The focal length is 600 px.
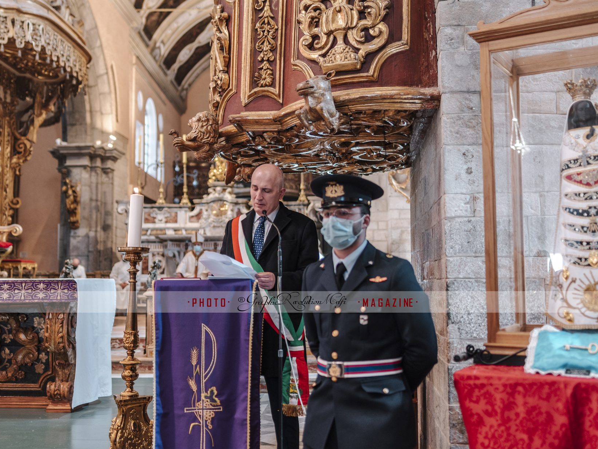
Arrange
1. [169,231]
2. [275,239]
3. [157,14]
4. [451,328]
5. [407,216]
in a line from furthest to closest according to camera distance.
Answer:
[157,14] → [169,231] → [407,216] → [275,239] → [451,328]

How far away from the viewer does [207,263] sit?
113 inches

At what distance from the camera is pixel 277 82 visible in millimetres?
3492

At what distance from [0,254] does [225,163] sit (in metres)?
5.84

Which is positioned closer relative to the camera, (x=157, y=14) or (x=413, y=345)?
(x=413, y=345)

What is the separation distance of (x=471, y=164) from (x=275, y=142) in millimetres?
1413

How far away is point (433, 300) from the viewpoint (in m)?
3.17

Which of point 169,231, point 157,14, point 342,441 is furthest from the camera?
point 157,14

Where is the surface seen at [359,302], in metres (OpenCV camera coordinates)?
(0.22, 0.29, 2.20)

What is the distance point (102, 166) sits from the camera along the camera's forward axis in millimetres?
14300

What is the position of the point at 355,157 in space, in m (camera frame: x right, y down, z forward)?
(0.41, -0.49, 4.39)

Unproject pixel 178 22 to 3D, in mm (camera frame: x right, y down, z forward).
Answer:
(-3951, -6622, 19596)

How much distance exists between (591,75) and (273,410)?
86.8 inches

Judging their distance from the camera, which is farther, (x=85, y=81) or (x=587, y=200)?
(x=85, y=81)

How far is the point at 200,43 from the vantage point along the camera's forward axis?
71.4ft

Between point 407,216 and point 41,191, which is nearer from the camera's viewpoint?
point 407,216

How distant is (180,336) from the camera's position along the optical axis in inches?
122

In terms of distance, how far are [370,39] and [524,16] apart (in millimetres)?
907

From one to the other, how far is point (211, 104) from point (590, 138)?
8.13 feet

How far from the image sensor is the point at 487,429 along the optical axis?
2.06 metres

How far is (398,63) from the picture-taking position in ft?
10.0

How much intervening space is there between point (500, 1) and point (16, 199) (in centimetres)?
983

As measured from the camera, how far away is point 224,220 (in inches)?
491
